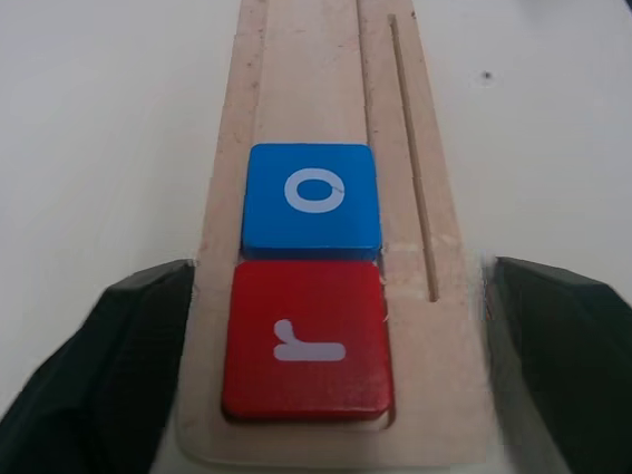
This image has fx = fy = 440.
- If I'm looking through this camera, how far away is the surface at (332,418) (centimetres)? Format: JSON
- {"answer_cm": 7.5}
- How much distance separates the camera from the surface at (355,12) (centimetres)? Format: JSON
- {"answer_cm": 13.9}
- From the camera's point of view, which is nearer: the surface at (184,348) or the surface at (256,76)? Format: JSON
- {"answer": "surface at (184,348)"}
- Which would the camera see as farther away: the surface at (348,118) or the surface at (128,292)? Format: JSON
- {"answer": "surface at (348,118)"}
